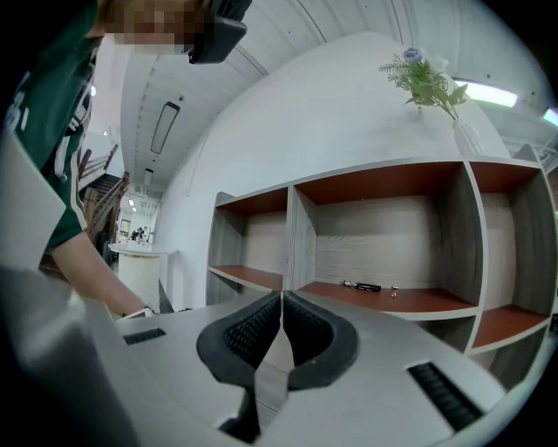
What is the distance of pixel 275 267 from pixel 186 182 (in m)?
1.709

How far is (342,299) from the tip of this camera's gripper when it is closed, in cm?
16.2

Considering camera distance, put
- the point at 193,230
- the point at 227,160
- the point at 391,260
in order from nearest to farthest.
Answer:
1. the point at 391,260
2. the point at 227,160
3. the point at 193,230

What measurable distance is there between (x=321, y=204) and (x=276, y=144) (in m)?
0.367

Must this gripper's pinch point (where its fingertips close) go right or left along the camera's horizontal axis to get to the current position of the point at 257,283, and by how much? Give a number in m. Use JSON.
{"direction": "left", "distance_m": 0.044}

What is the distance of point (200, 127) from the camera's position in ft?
5.325

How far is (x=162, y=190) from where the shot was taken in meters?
3.431

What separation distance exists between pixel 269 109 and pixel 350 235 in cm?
82.9

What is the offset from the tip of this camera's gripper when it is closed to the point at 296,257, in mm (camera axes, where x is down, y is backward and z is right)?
(9, -144, 37)

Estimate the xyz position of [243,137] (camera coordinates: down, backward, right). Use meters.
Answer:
(-0.553, -0.724, -0.236)

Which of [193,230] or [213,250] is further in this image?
[193,230]

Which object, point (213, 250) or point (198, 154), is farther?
point (198, 154)

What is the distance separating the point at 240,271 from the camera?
36.8cm

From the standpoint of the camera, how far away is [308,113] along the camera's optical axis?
1.491ft

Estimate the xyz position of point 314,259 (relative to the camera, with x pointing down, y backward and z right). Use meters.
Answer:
(0.088, -0.323, 0.084)

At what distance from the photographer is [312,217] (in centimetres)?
32.3

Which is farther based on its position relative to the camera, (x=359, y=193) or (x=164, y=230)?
(x=164, y=230)

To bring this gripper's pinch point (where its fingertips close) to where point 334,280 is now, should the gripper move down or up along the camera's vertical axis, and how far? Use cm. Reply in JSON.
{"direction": "down", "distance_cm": 8.1}

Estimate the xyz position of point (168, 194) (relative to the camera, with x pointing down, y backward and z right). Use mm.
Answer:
(-694, -2387, -2522)

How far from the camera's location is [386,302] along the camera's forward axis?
0.159 metres

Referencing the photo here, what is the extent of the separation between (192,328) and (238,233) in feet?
1.570

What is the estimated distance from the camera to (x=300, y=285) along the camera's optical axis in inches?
10.17

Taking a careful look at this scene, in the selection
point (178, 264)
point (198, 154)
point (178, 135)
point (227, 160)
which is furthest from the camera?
point (178, 135)

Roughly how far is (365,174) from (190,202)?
4.408ft

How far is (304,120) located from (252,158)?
11.84 inches

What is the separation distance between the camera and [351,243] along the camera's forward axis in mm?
288

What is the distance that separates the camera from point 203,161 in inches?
44.73
